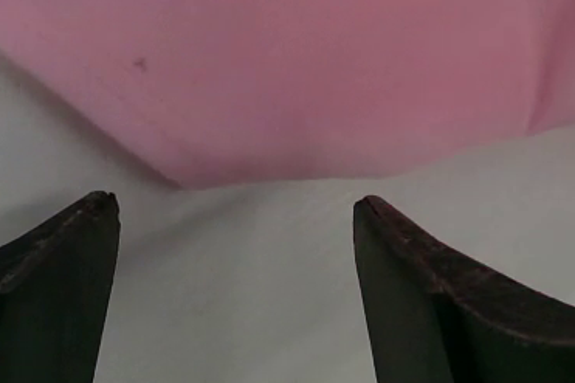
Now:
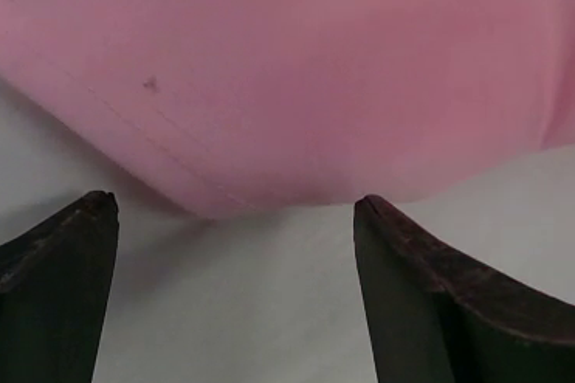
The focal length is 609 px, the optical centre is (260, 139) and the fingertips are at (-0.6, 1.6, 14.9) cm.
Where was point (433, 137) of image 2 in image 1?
[415, 118]
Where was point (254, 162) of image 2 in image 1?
[241, 137]
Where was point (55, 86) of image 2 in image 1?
[54, 66]
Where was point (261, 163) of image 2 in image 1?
[247, 138]
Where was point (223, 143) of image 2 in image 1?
[211, 120]
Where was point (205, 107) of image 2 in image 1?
[194, 87]
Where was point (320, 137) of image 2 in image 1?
[304, 114]
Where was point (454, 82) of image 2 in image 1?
[435, 69]
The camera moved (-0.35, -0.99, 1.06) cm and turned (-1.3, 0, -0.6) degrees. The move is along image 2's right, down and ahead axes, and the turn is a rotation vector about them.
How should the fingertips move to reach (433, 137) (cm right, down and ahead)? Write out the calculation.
In image 1: (415, 118)
Lens distortion: small
Without the rotation = (415, 118) rotated by (1.3, 0, 0.6) degrees = (415, 106)
Shift in y = 106 - 137 = -31 px
Pixels from centre = 106 - 139 = -33 px
Depth = (focal length * move down - pixels from centre * move ahead) / shift = (609 * (-0.99) - (-33) * 1.06) / (-31) = (-602.91 - (-34.98)) / (-31) = -567.93 / (-31) = 18.3 cm
Right of the camera = (x - centre x) * depth / focal length = (433 - 260) * 18.3 / 609 = 5.2 cm
Down from the camera = (y - centre y) * depth / focal length = (137 - 139) * 18.3 / 609 = -0.1 cm
Offset = (right, down, depth) - fingertips = (5.2, -0.1, 18.3) - (-0.6, 1.6, 14.9) = (5.8, -1.7, 3.4) cm
Would the fingertips close on that exact spot? no
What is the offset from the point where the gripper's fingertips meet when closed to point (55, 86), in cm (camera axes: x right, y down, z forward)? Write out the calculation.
In image 1: (54, 66)
Lens distortion: small
Without the rotation = (54, 66) rotated by (1.3, 0, 0.6) degrees = (54, 50)
Shift in y = 50 - 86 = -36 px
Pixels from centre = 50 - 139 = -89 px
Depth = (focal length * move down - pixels from centre * move ahead) / shift = (609 * (-0.99) - (-89) * 1.06) / (-36) = (-602.91 - (-94.34)) / (-36) = -508.57 / (-36) = 14.1 cm
Right of the camera = (x - centre x) * depth / focal length = (55 - 260) * 14.1 / 609 = -4.7 cm
Down from the camera = (y - centre y) * depth / focal length = (86 - 139) * 14.1 / 609 = -1.2 cm
Offset = (right, down, depth) - fingertips = (-4.7, -1.2, 14.1) - (-0.6, 1.6, 14.9) = (-4.1, -2.8, -0.8) cm
Would the fingertips close on that exact spot? no
